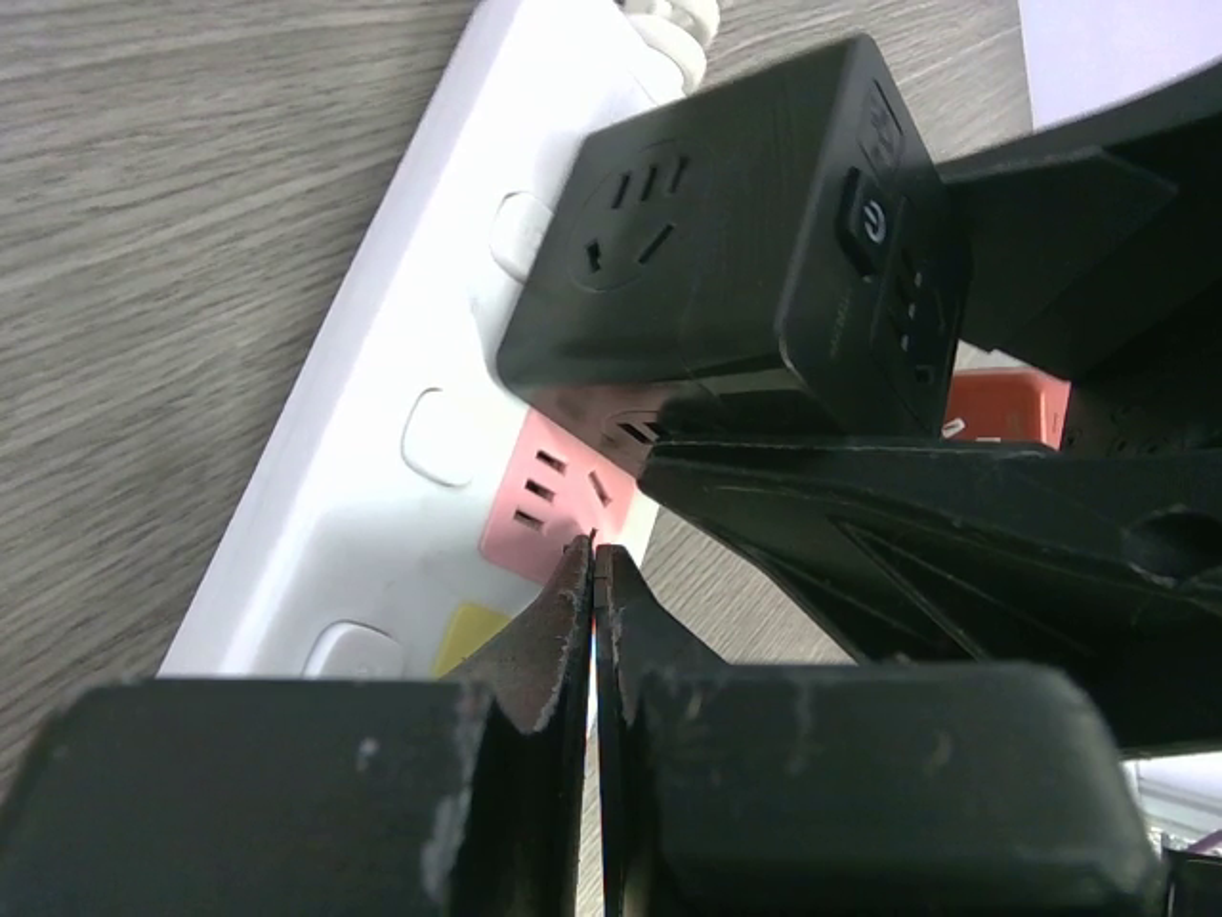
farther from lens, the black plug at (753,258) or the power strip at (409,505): The power strip.
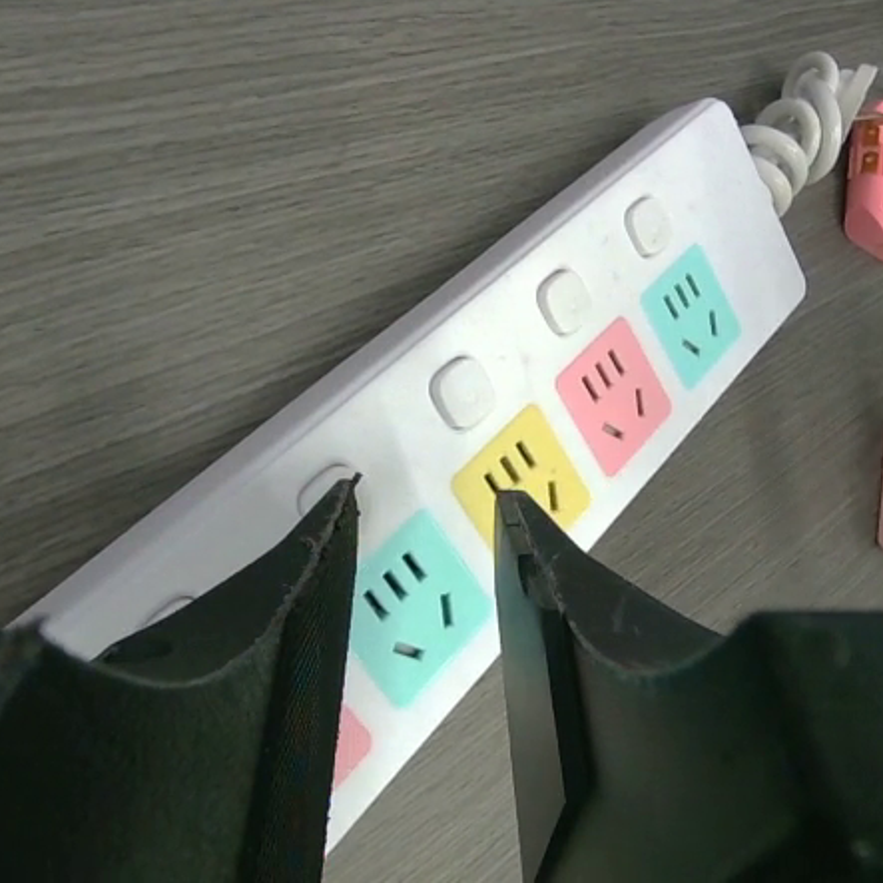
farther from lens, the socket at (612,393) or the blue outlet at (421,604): The socket.
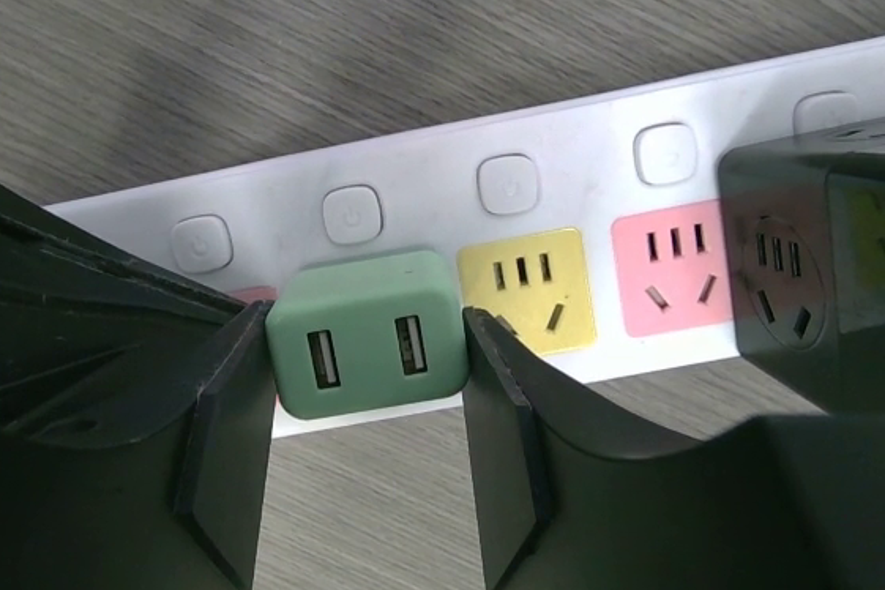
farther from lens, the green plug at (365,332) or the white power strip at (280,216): The white power strip.
